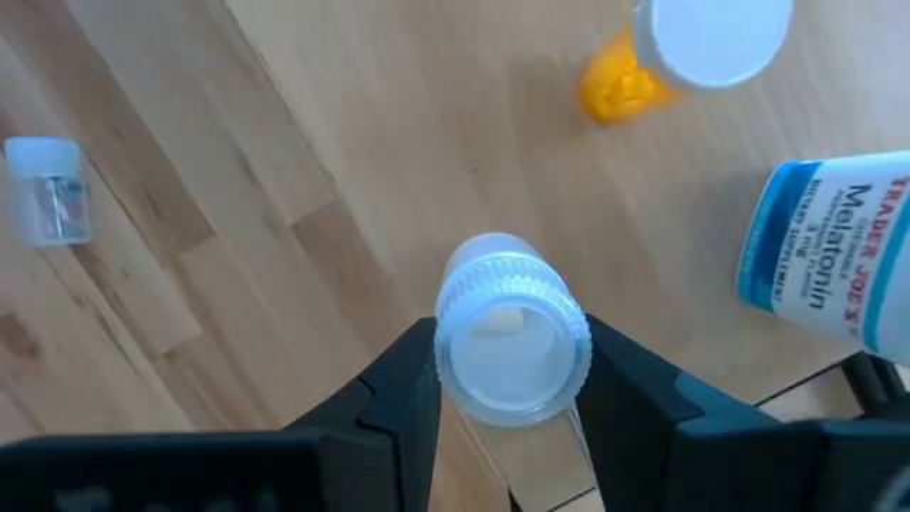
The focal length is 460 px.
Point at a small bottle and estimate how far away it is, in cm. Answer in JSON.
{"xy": [43, 157], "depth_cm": 26.5}
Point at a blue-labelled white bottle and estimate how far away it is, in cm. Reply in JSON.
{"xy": [822, 275], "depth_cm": 11.5}
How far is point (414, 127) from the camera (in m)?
0.148
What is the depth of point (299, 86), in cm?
14.5
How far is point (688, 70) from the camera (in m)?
0.087
